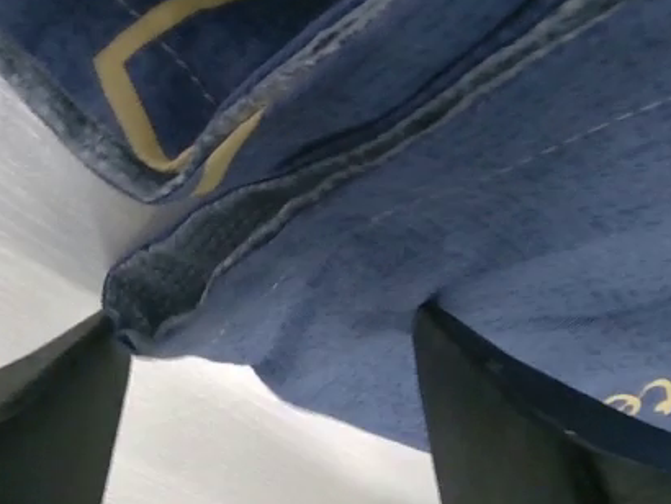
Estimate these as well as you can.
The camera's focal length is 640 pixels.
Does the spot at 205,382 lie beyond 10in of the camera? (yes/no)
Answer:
No.
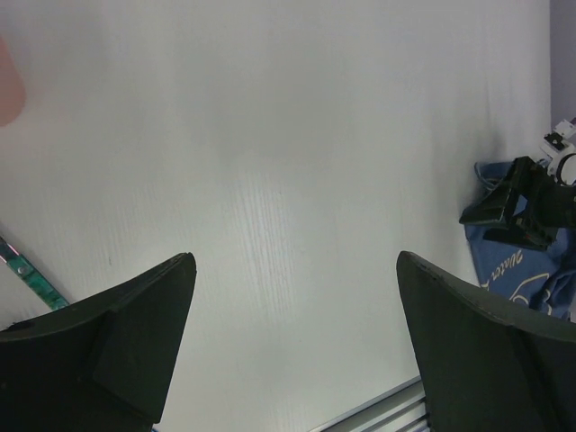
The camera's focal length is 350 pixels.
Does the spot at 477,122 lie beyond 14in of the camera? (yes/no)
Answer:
Yes.
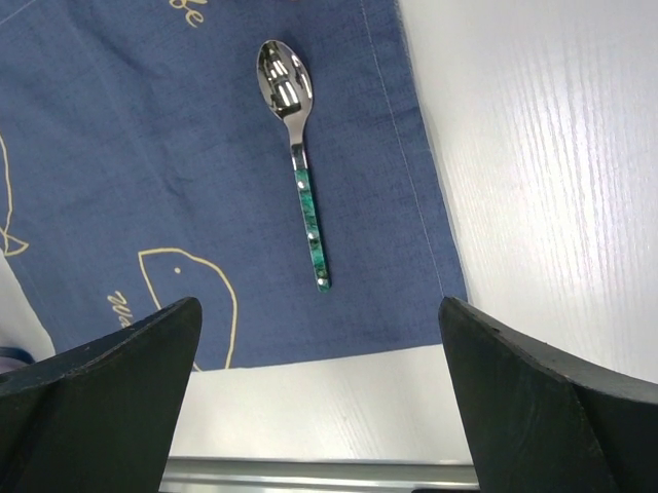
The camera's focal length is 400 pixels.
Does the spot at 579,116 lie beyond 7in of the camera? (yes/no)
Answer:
Yes.
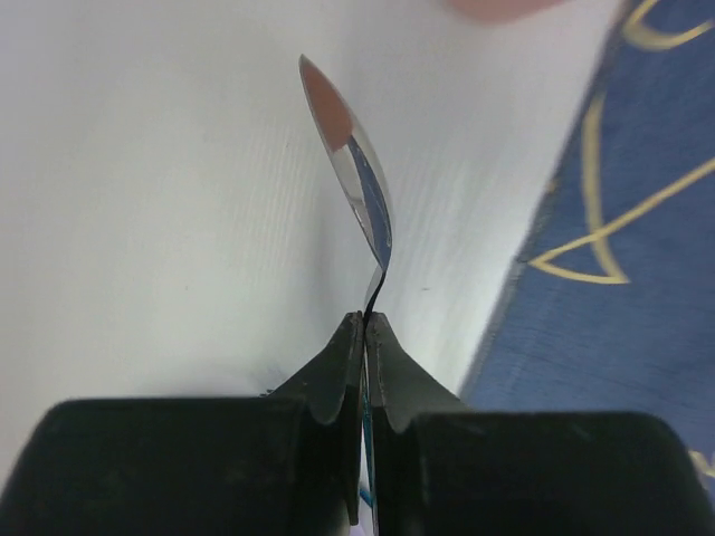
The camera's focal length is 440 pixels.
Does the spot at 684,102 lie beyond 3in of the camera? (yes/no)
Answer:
Yes.
